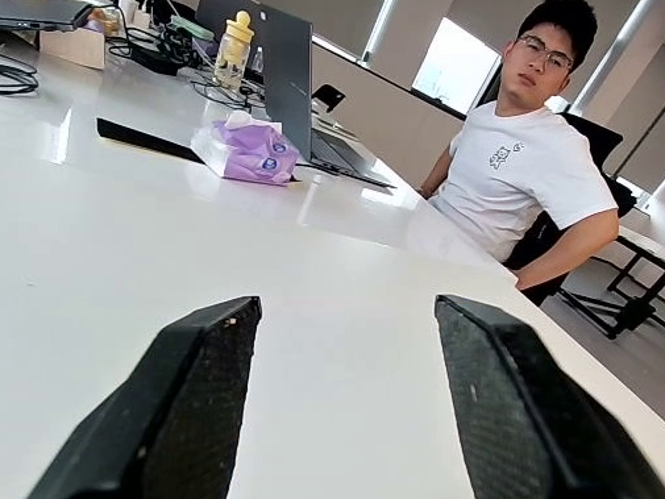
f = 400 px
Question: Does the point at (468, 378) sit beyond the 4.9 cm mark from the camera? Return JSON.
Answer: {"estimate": true}

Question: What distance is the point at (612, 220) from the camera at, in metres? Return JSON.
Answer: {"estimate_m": 0.968}

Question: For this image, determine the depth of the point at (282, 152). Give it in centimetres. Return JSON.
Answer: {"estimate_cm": 60.4}

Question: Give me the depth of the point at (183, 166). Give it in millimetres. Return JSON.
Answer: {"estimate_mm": 536}

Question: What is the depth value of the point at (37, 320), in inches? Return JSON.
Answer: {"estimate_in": 9.2}

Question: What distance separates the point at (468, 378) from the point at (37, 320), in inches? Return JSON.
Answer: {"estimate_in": 9.9}

